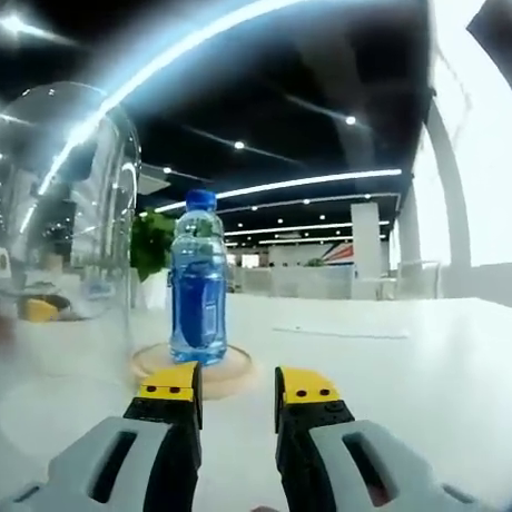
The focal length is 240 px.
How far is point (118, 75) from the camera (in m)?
1.739
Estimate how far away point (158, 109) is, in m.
2.474
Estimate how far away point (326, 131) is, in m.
2.935
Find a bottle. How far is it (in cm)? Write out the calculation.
Position in the image: (197, 247)
Edges: (170, 277), (225, 277)
Size in pixels = 225 − 170 = 55 px
Actual size ≈ 6.2 cm
Distance = focal length × actual size / size in pixels = 240 × 6.2 / 55 = 27.1 cm
